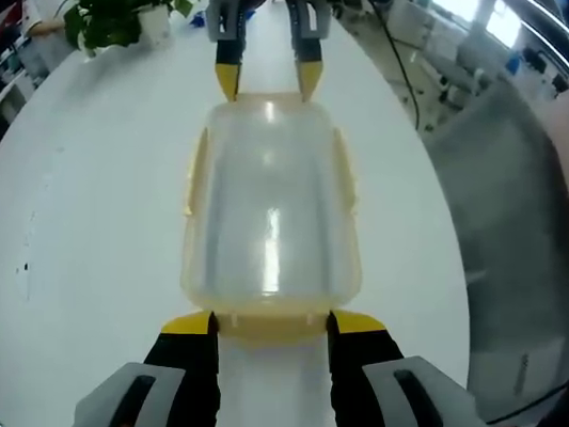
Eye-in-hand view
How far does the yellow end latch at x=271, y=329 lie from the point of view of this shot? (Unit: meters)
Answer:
The yellow end latch at x=271, y=329 sits about 0.109 m away.
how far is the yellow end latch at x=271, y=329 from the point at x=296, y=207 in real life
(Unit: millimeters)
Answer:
Close to 109 mm.
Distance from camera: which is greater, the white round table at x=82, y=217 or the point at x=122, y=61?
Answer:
The point at x=122, y=61 is the farther one.
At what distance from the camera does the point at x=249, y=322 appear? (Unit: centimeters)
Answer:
Somewhere near 10.7 cm.
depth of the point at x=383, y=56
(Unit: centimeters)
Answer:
It's 185.9 cm away.
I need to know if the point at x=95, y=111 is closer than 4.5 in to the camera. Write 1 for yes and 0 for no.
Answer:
0
